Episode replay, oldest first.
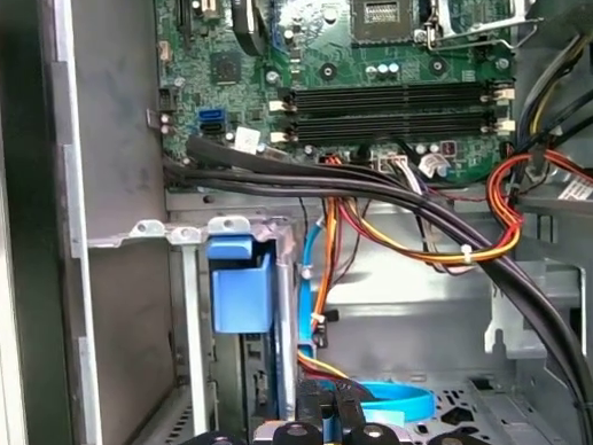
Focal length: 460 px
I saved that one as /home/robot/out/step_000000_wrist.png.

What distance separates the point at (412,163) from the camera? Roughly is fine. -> 30 cm.
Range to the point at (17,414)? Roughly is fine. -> 37 cm.
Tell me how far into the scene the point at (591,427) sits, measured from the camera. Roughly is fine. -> 20 cm.
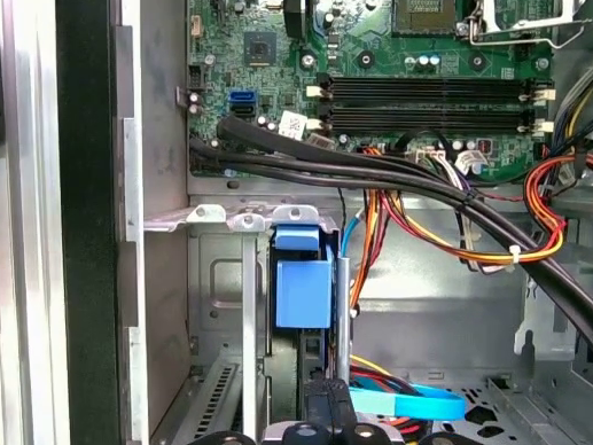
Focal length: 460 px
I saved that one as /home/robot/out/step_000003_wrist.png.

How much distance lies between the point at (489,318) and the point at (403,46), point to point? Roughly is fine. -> 21 cm.
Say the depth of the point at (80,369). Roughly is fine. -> 16 cm.
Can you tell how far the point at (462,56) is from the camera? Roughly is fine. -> 30 cm.
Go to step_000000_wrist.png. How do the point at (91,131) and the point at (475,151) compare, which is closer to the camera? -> The point at (91,131).
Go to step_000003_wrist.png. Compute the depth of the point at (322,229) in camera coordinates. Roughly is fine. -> 18 cm.
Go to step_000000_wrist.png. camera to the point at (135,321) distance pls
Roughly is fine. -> 28 cm.
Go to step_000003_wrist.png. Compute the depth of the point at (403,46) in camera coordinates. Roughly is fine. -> 30 cm.
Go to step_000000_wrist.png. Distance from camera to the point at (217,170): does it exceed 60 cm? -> No.
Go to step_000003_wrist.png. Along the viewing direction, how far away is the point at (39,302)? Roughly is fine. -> 34 cm.
